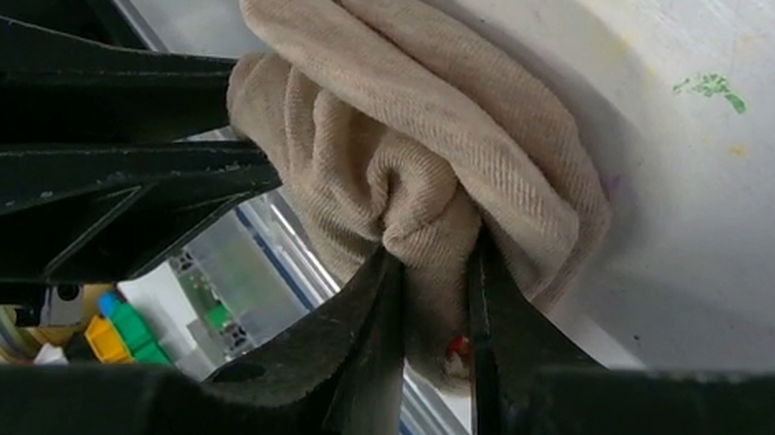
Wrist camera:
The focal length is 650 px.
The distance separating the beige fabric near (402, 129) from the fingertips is 0.043 m.
